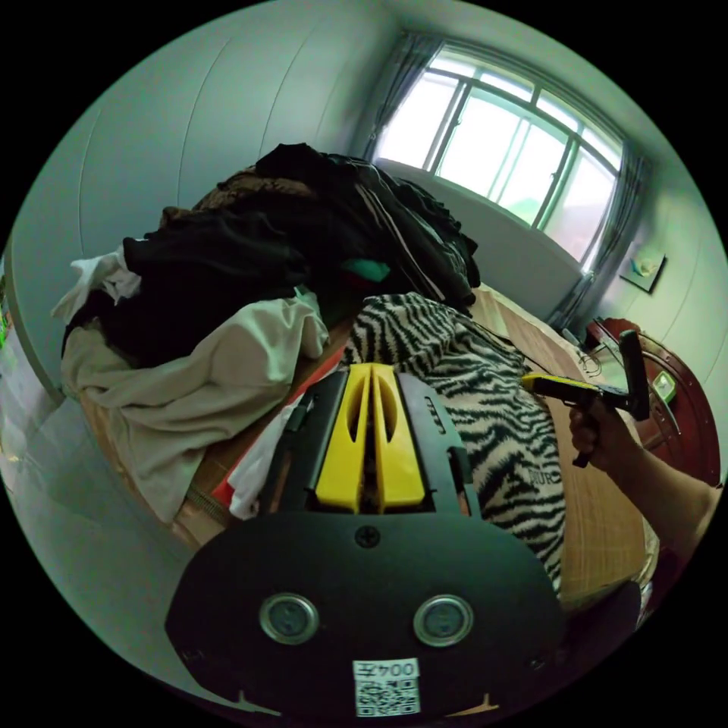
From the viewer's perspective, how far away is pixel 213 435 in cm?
20.9

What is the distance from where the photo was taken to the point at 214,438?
0.209 m
